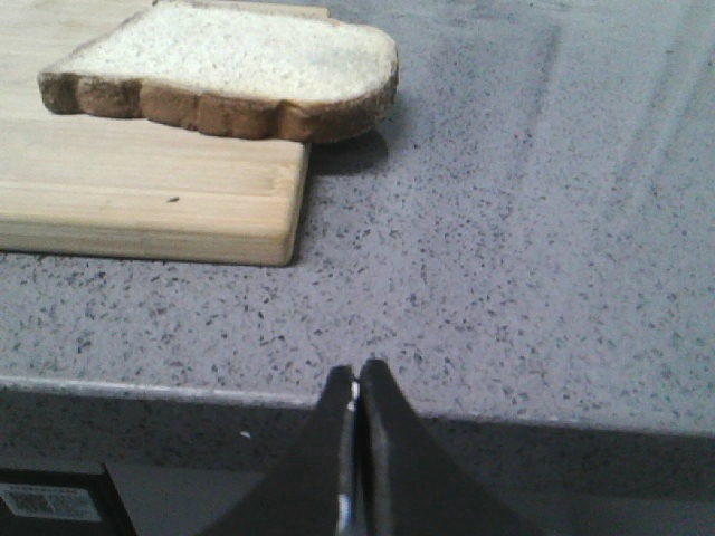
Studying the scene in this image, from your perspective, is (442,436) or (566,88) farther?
(566,88)

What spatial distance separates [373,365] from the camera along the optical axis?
112mm

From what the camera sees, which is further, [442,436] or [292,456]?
[442,436]

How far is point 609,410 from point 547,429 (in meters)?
0.019

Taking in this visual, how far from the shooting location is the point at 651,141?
0.284 metres

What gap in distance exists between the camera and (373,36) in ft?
0.915

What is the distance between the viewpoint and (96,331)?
167mm

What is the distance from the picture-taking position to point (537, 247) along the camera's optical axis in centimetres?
21.0

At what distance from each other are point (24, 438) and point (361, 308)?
10.8 cm

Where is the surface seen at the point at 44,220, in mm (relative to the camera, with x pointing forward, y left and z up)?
(183, 102, 11)

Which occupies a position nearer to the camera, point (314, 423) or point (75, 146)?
point (314, 423)

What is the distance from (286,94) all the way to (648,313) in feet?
0.511

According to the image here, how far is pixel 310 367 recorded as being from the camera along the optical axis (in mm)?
161

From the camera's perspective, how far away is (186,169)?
0.682ft

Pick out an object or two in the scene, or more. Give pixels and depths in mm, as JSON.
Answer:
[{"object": "bread", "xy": [229, 67], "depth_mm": 240}]

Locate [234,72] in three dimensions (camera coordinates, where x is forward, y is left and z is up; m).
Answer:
(0.236, 0.051, 0.078)

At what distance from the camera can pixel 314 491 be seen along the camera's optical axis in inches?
2.74

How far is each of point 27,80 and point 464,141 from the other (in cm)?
21.0
